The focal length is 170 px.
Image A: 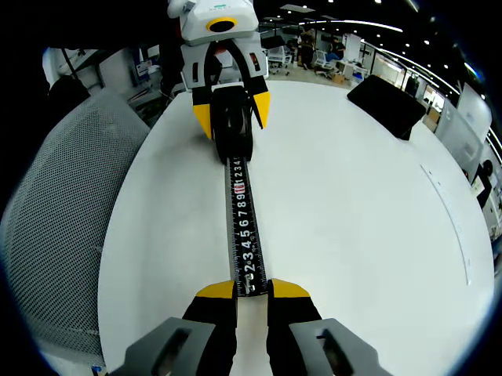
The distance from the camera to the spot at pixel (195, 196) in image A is eighteen centimetres.
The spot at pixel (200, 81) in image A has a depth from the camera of sixteen centimetres.
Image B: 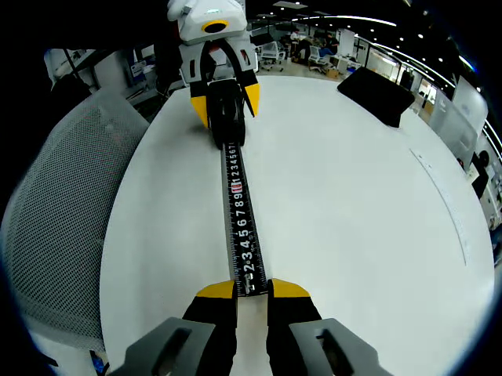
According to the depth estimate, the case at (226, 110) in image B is twenty centimetres from the camera.
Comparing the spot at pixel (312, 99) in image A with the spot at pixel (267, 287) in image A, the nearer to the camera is the spot at pixel (267, 287) in image A.
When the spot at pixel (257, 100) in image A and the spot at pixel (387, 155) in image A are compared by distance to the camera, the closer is the spot at pixel (257, 100) in image A.
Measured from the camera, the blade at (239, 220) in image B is fifteen centimetres away.
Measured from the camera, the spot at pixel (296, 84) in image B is forty-two centimetres away.
